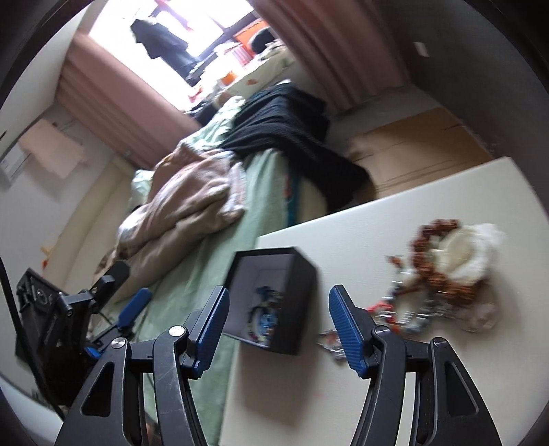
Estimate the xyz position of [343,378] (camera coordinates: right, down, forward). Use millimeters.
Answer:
(66, 144, 170)

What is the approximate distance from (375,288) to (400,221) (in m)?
0.087

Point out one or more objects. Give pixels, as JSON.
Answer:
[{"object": "box", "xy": [275, 302]}]

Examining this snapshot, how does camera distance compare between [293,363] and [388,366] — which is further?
[293,363]

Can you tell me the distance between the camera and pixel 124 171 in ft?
6.104

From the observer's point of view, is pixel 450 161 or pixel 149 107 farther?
pixel 149 107

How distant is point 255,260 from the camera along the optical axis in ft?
0.977

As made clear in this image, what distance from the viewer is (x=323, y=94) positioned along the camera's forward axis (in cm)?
119.3

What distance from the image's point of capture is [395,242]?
217mm

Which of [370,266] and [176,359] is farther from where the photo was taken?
[370,266]

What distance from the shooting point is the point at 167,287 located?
510mm

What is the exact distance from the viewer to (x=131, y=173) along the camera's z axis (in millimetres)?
1917

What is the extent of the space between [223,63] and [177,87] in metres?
0.678

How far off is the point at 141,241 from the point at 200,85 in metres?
2.277

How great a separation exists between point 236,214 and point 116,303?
2.520 feet

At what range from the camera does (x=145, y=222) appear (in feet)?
1.900

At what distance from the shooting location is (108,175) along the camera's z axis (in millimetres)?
1716

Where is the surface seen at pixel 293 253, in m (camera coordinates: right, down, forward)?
(0.017, 0.019, 0.225)
